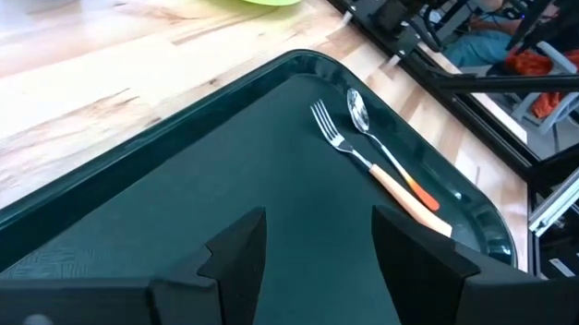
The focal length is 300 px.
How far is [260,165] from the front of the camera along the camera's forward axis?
27.0 cm

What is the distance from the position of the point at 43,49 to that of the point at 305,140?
23.3 centimetres

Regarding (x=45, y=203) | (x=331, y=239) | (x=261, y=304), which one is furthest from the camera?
(x=331, y=239)

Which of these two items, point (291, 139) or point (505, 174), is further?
point (505, 174)

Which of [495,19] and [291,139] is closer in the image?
[291,139]

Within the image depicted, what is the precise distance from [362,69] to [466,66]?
2.126m

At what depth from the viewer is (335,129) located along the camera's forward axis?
1.111 ft

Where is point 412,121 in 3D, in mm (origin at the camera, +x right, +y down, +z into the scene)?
(181, -60, 439)

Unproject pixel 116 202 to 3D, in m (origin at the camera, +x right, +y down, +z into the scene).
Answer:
(-0.116, 0.027, 0.200)

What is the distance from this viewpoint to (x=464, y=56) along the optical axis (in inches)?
82.80

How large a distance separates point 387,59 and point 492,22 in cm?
205.3

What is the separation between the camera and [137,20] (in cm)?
29.8

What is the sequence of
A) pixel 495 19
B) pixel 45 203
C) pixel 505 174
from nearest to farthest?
1. pixel 45 203
2. pixel 505 174
3. pixel 495 19

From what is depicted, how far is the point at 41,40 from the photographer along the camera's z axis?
240mm

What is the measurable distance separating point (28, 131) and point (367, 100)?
0.335 metres

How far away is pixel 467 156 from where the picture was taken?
1.506 ft

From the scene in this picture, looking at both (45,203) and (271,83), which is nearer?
(45,203)

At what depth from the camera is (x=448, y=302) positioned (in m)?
0.062

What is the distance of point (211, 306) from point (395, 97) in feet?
1.487

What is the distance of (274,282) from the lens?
0.724 feet

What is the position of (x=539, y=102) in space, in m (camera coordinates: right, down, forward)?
(1.547, -0.368, 1.827)

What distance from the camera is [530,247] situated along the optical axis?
0.407 metres

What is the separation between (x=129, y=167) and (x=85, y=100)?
0.075m
